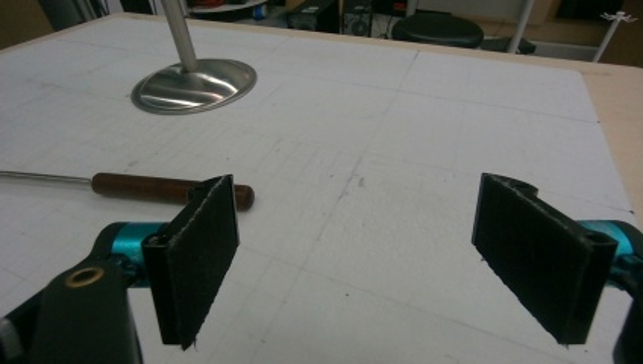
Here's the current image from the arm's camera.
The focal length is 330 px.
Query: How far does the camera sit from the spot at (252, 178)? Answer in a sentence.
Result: The picture puts the spot at (252, 178) at a depth of 26.8cm.
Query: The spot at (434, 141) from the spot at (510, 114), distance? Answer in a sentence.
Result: The spot at (434, 141) and the spot at (510, 114) sit about 9.8cm from each other.
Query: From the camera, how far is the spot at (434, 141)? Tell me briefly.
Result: The spot at (434, 141) is at a depth of 29.9cm.
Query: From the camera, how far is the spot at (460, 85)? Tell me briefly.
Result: From the lens, the spot at (460, 85) is about 38.0cm away.
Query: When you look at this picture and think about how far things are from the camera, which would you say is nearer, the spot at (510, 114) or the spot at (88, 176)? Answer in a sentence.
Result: Comparing the spot at (510, 114) and the spot at (88, 176), the smaller distance from the camera belongs to the spot at (88, 176).
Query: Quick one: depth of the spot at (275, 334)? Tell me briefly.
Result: The spot at (275, 334) is at a depth of 17.4cm.
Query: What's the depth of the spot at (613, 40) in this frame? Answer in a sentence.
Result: The spot at (613, 40) has a depth from the camera of 158.3cm.
